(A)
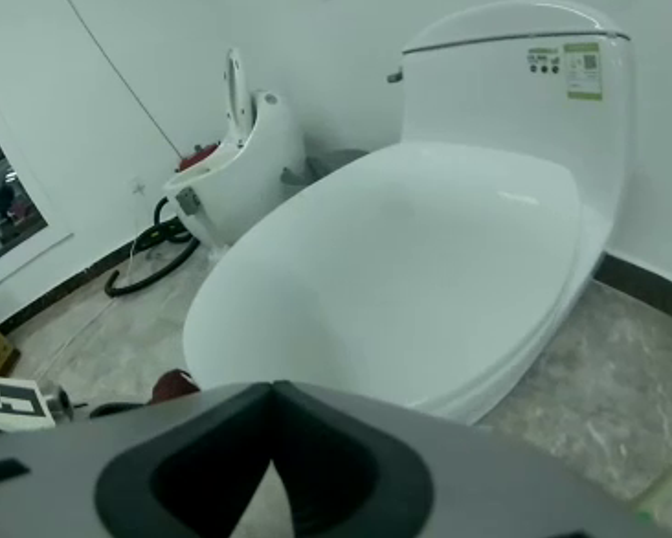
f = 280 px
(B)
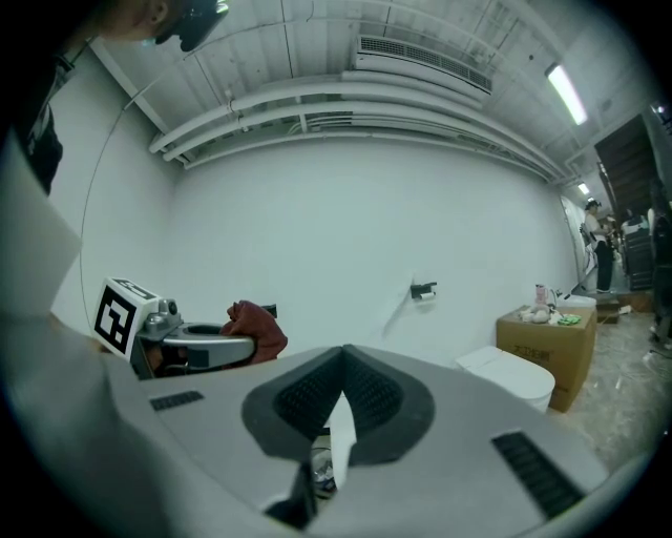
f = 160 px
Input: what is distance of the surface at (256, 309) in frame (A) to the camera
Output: 252 millimeters
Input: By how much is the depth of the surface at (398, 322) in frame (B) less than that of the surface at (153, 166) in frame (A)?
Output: 302 millimeters
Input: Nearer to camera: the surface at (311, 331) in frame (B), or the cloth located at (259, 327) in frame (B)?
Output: the cloth located at (259, 327) in frame (B)
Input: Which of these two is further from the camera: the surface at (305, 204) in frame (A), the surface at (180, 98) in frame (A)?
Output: the surface at (180, 98) in frame (A)
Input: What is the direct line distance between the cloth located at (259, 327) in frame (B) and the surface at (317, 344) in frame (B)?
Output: 963 millimeters
